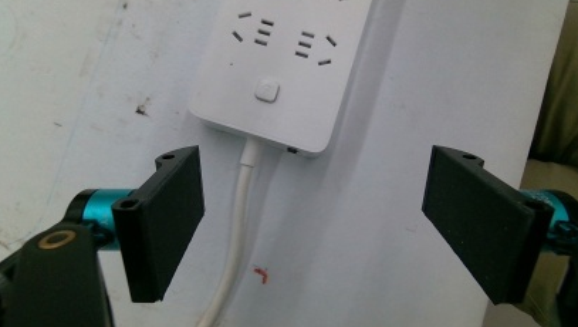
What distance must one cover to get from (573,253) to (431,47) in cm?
17.8

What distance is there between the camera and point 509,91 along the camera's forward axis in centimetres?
20.9

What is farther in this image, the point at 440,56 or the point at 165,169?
the point at 440,56

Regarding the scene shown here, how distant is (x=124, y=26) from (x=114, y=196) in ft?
0.60

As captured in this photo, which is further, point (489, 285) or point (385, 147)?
point (385, 147)

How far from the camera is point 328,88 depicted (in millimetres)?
180

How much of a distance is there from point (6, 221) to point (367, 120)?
252mm

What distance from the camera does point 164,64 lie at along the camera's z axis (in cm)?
21.1

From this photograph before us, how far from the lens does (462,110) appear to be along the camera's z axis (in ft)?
0.68

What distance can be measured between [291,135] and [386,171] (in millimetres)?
73

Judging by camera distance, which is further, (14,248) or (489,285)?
(14,248)

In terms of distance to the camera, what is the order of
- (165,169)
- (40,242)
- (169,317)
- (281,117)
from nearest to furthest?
(40,242) → (165,169) → (281,117) → (169,317)

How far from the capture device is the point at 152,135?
0.21m

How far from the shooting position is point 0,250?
204mm

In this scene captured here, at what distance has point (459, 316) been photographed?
0.658 ft

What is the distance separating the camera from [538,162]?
374 mm

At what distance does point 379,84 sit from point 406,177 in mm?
65

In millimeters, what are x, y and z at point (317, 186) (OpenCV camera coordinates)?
(19, 16, 205)

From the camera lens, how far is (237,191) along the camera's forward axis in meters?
0.19

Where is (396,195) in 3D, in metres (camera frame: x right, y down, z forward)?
(0.071, 0.021, 0.205)

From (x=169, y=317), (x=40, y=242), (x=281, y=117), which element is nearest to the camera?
(x=40, y=242)

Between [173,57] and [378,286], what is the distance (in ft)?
0.68

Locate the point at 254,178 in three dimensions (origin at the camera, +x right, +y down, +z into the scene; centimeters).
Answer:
(-2.3, 1.0, 20.6)
